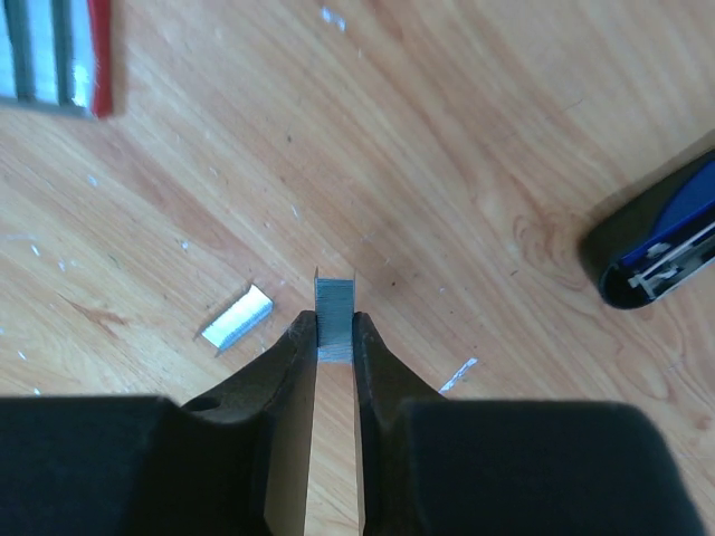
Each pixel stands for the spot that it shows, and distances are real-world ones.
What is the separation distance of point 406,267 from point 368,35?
86 mm

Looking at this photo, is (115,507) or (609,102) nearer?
(115,507)

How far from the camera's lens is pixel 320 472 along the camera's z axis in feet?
0.750

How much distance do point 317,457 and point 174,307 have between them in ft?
0.352

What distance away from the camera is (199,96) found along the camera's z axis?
14.7 centimetres

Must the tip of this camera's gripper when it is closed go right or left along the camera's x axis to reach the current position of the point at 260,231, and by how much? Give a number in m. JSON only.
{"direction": "left", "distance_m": 0.030}

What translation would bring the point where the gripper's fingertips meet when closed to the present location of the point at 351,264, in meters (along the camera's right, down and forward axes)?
(0.005, -0.020, 0.027)

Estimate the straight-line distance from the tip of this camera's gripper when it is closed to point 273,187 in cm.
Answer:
5.5

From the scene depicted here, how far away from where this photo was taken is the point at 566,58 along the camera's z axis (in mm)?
145

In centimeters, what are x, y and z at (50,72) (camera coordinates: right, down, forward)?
(-9.7, -6.2, 13.7)

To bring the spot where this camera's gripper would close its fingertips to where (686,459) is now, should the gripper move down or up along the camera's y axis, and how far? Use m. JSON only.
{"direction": "down", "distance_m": 0.086}

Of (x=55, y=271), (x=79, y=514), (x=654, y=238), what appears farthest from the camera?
(x=55, y=271)

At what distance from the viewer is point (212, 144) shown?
6.07 inches

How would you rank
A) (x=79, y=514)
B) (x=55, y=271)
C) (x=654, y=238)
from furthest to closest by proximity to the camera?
(x=55, y=271) > (x=654, y=238) > (x=79, y=514)

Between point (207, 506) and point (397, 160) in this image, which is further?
point (397, 160)

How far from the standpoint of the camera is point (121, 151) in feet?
0.506

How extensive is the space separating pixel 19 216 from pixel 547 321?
8.62 inches

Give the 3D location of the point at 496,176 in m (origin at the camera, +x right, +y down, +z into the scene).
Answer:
(0.053, -0.033, 0.163)

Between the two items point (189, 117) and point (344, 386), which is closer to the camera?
point (189, 117)

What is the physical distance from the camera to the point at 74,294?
179 mm

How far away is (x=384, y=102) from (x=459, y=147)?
0.104ft

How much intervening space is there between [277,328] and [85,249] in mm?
82

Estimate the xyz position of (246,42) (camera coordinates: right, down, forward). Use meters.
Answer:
(-0.035, -0.072, 0.141)

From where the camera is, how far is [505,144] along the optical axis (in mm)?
157

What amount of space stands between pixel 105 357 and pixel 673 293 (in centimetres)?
25.1

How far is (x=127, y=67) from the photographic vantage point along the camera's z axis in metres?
0.143

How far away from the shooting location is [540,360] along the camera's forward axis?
0.201m
